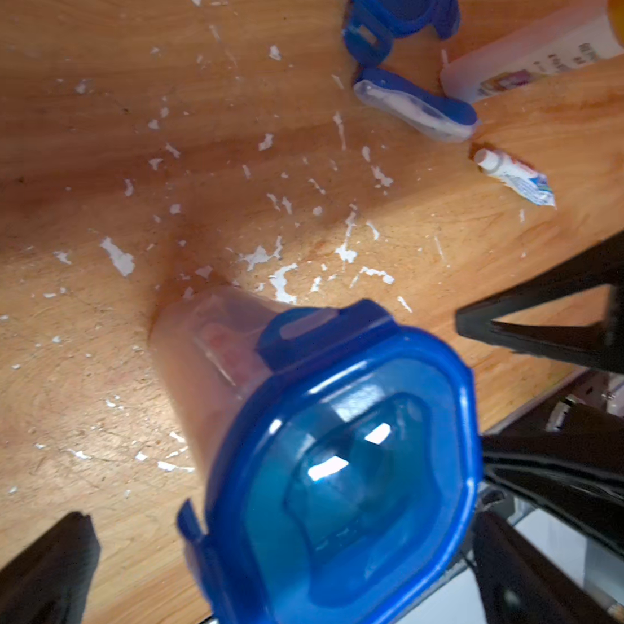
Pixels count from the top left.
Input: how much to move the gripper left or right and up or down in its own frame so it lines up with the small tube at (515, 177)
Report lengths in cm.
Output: right: 18.5 cm; up: 4.4 cm
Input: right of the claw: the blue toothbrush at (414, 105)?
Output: yes
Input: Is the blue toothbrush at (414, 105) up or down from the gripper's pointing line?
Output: up
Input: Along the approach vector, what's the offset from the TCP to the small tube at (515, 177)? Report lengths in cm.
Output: 25.4 cm
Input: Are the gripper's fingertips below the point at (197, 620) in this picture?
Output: no
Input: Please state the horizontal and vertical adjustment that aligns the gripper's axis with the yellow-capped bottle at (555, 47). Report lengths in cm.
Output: right: 14.8 cm; up: 11.7 cm
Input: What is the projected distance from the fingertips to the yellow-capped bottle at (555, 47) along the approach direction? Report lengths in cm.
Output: 18.3 cm
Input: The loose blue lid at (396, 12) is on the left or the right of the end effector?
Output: right
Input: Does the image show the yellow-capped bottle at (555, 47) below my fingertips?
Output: no
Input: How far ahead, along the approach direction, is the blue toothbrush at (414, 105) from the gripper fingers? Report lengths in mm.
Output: 217 mm
